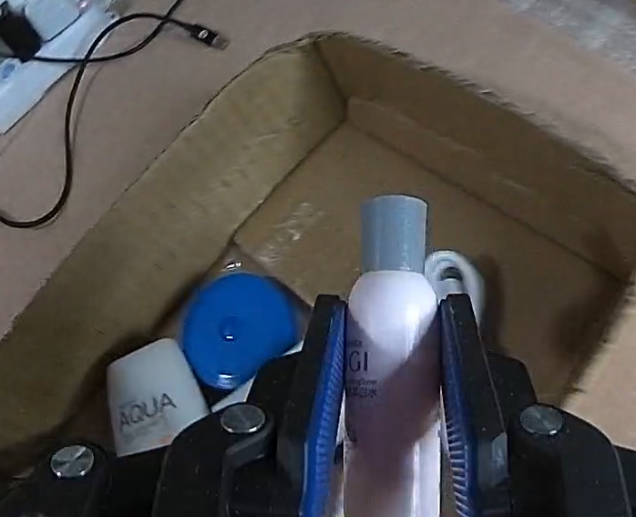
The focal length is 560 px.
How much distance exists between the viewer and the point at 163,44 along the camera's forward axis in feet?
1.18

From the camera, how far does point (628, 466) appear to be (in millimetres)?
73

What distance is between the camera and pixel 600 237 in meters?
0.18

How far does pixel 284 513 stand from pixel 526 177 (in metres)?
0.16

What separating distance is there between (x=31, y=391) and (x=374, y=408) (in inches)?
7.17

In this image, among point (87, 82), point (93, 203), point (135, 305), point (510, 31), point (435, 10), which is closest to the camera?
point (135, 305)

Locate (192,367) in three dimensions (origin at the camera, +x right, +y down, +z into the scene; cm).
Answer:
(-5.1, 4.5, 22.5)

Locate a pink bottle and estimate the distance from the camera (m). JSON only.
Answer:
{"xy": [394, 355], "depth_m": 0.110}

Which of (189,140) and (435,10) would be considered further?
(435,10)

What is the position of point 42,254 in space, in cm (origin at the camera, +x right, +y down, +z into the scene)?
(-16.6, 0.3, 31.1)

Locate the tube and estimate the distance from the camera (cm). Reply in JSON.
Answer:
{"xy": [152, 409], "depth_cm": 20.7}

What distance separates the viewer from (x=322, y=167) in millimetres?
259

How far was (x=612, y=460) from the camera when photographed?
6.8 centimetres

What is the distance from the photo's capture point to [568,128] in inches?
9.13

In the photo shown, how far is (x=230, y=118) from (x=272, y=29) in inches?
5.10

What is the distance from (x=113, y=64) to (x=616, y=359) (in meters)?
0.36

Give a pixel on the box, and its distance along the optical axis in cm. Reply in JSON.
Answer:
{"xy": [280, 99], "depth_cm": 23.8}

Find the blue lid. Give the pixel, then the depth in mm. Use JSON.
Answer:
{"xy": [239, 327], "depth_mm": 226}

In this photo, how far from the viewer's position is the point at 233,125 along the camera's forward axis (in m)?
0.23

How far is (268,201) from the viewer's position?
10.23 inches
